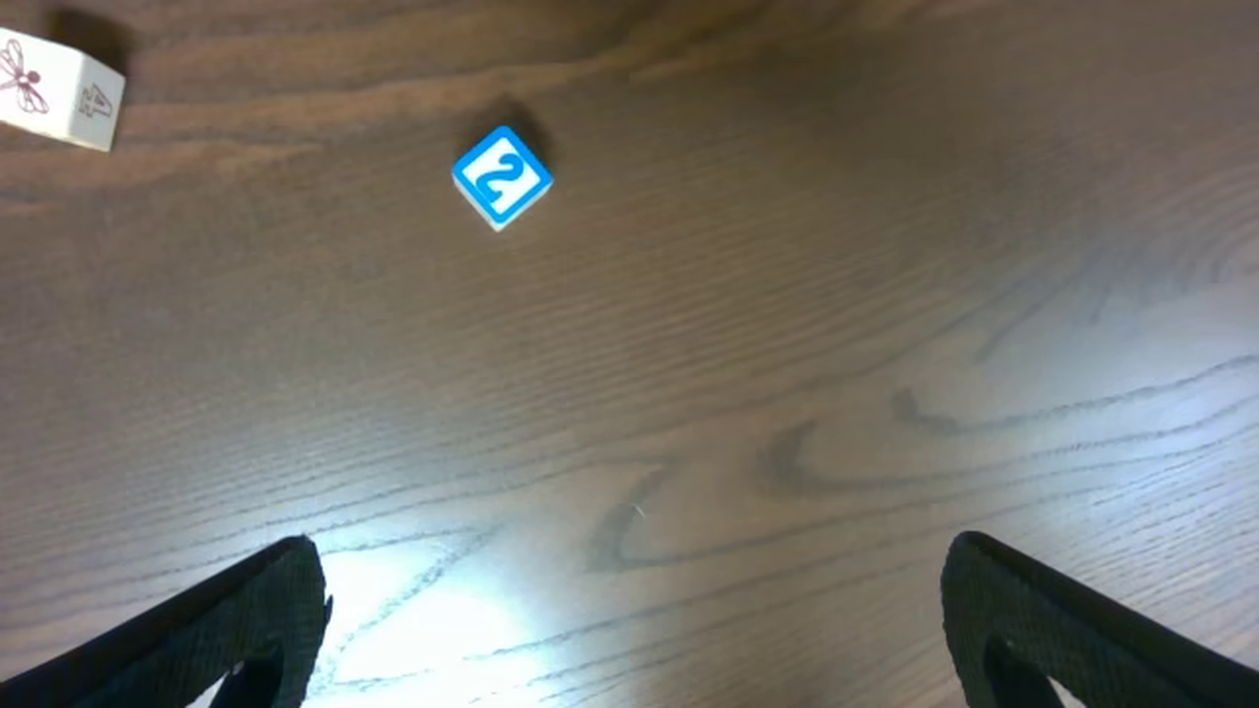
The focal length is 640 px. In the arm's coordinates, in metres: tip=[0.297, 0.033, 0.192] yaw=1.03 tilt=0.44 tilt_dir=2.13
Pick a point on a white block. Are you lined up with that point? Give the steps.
White block: at (59, 87)
Going straight down, the gripper lands at: (534, 408)
Error right in the image ≈ -0.167 m
Error up in the image ≈ 0.121 m
Image right, in the arm's axes = (cos(yaw), sin(yaw)) = (cos(1.03), sin(1.03)) = (0.515, 0.857)
Image up, in the arm's axes = (-sin(yaw), cos(yaw)) = (-0.857, 0.515)
Move = error right × image right + error up × image up = -0.167 × (0.515, 0.857) + 0.121 × (-0.857, 0.515) = (-0.190, -0.081) m
Target = tip + move = (0.297, 0.033) + (-0.190, -0.081) = (0.107, -0.048) m
Length of the move = √((-0.190)² + (-0.081)²) = 0.207 m
Lined up (within 0.02 m)? 0.207 ≥ 0.02, so no
